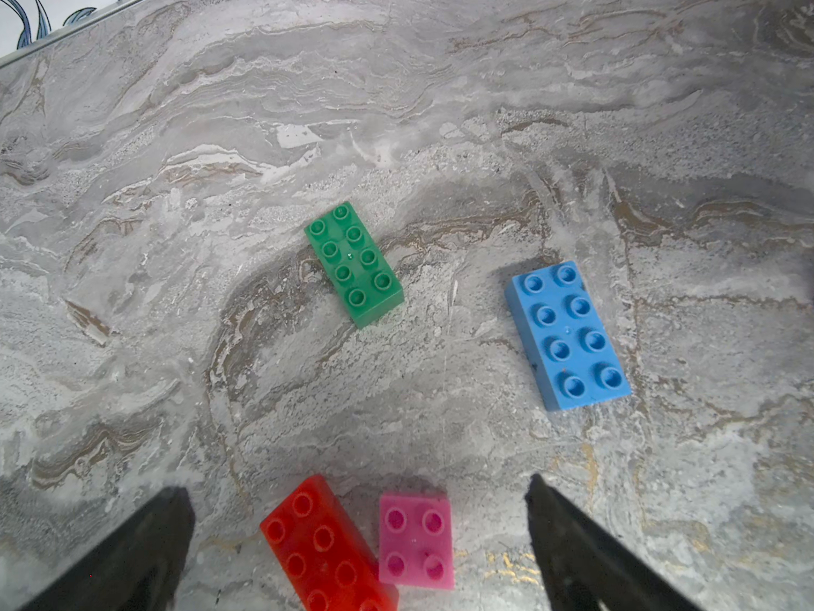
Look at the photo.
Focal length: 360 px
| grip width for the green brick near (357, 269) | 3 cm |
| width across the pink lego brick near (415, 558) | 3 cm |
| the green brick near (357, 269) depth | 20 cm |
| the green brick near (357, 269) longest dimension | 7 cm |
